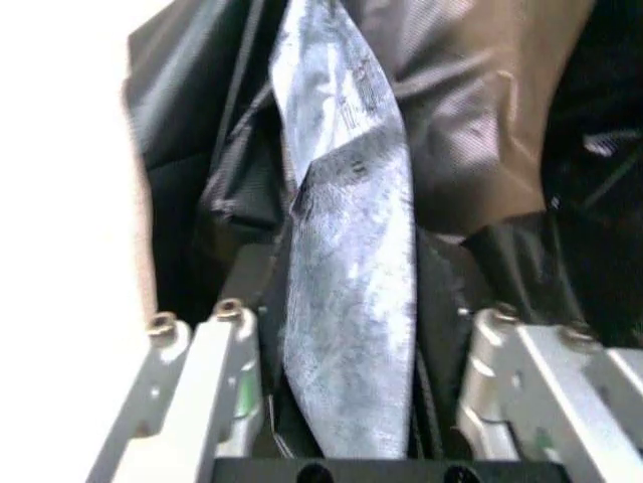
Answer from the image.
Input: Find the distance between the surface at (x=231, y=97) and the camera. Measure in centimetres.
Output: 14.8 cm
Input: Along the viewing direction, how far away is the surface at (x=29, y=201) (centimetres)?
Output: 15.0 cm
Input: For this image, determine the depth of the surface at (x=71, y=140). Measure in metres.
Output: 0.155 m
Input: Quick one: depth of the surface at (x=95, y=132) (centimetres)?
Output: 16.0 cm
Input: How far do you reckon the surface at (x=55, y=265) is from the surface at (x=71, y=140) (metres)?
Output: 0.047 m
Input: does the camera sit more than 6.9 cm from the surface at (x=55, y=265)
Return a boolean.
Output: true
